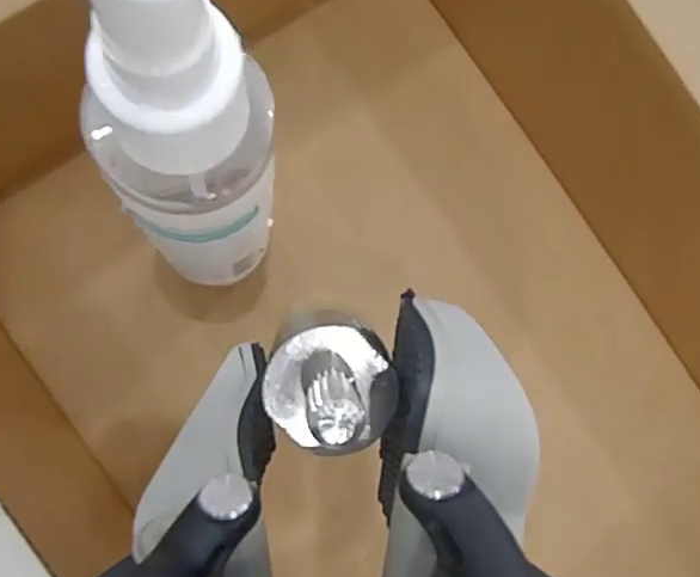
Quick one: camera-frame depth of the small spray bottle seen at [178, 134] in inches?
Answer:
4 inches
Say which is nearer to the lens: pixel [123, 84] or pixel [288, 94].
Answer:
pixel [123, 84]
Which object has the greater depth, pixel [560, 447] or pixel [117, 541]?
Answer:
pixel [560, 447]
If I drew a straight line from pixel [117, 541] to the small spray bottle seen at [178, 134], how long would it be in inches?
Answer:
5 inches
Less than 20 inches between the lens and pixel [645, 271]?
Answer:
yep
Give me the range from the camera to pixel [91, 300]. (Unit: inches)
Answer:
8 inches
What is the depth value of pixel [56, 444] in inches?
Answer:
7 inches
